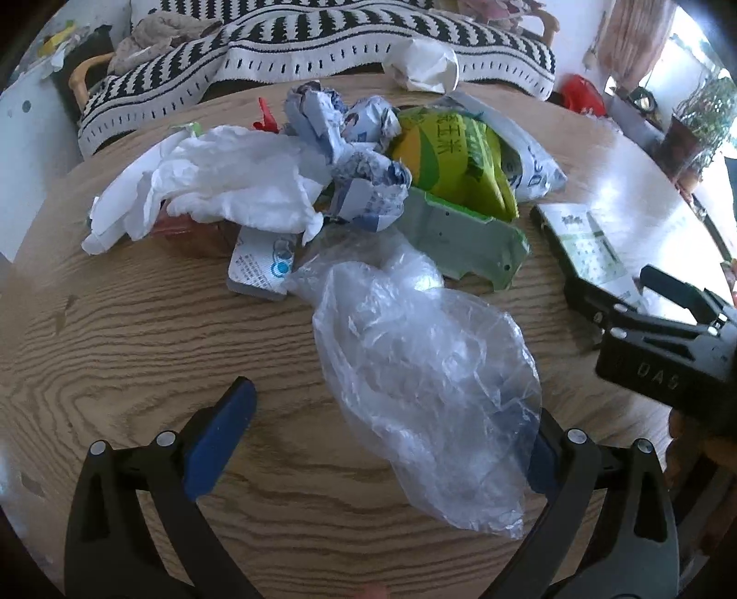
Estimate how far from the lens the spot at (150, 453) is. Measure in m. 0.054
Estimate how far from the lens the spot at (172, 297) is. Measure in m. 0.133
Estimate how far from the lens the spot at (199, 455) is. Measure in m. 0.061
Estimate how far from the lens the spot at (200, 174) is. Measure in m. 0.110
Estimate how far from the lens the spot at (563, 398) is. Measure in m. 0.116
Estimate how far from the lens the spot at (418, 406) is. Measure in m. 0.081
